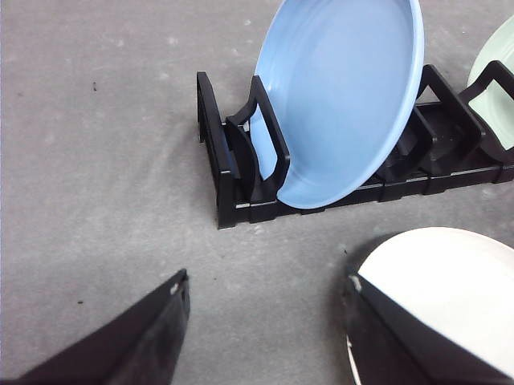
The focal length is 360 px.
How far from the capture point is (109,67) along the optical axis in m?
0.44

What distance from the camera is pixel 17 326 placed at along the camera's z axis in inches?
10.29

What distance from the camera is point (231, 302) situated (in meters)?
0.29

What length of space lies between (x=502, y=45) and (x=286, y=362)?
0.43 m

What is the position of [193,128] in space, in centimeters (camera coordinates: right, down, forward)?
(-8.1, -7.0, 40.0)

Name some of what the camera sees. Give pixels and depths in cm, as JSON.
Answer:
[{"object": "grey table", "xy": [96, 160], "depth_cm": 35.7}]

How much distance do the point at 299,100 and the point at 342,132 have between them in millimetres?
73

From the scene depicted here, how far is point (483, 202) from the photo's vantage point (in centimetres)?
38.7

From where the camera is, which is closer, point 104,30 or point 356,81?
point 356,81

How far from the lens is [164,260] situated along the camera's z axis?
0.31 meters

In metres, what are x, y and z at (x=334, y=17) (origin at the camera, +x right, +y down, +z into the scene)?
(0.057, -0.148, 0.311)

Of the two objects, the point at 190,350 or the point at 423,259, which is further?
the point at 423,259

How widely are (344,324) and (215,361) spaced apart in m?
0.10

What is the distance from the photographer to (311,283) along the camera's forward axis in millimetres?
310

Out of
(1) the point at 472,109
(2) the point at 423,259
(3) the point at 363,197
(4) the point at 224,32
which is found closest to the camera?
(2) the point at 423,259

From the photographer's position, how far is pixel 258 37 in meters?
0.52

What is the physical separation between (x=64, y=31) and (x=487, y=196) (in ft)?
1.79

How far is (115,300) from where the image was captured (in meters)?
0.28
